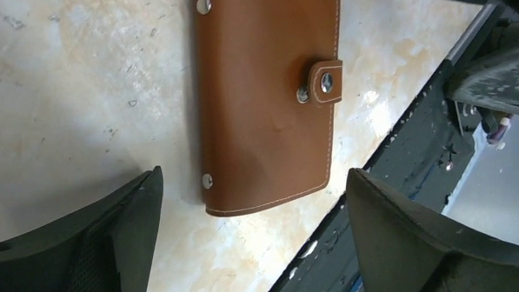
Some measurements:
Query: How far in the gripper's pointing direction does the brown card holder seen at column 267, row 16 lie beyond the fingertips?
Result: 0.06 meters
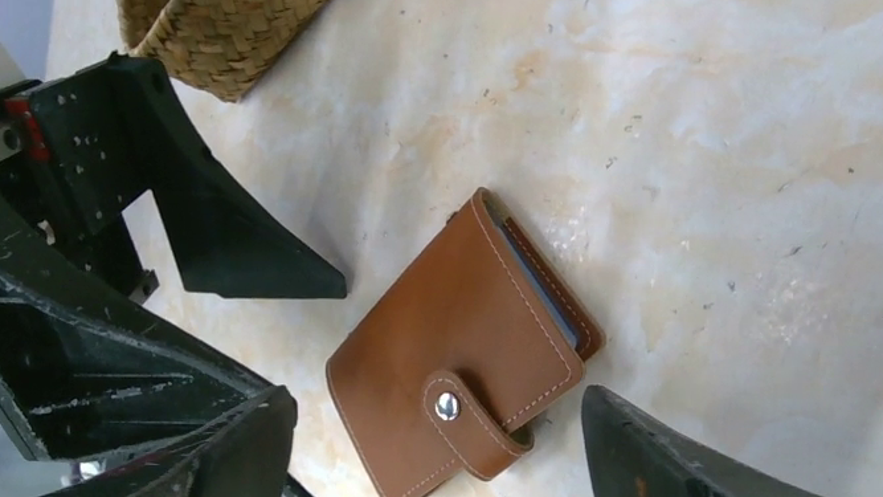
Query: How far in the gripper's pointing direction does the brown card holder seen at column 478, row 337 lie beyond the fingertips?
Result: 0.04 meters
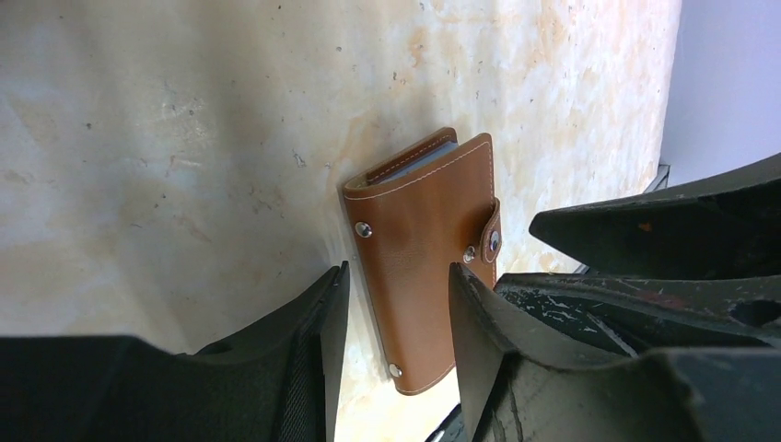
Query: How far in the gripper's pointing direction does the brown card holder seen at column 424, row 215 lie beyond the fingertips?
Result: 0.02 meters
